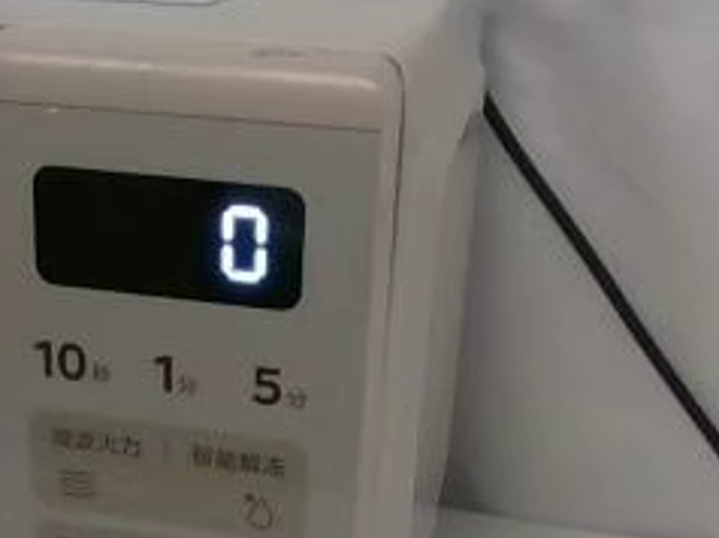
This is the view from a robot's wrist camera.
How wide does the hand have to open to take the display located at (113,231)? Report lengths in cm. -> Just about 2.3 centimetres.
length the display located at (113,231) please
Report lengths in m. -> 0.051 metres, roughly.
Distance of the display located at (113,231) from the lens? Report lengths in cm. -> Around 22.4 centimetres.
